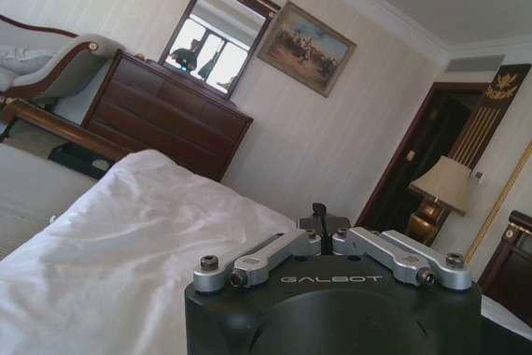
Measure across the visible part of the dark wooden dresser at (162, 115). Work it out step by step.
Physical span: about 113.2 cm
Endpoints: (101, 85), (235, 151)
Span in the image = sqrt((235 - 101)^2 + (151 - 85)^2) = 149 px
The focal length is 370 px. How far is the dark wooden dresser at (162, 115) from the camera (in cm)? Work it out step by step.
Depth = focal length * physical span / span in the image = 370 * 113.2 / 149 = 281.1 cm
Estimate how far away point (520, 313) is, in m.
1.978
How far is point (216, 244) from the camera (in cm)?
100.8
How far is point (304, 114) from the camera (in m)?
3.677
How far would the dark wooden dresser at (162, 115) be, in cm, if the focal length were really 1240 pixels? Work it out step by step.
Depth = focal length * physical span / span in the image = 1240 * 113.2 / 149 = 942.1 cm
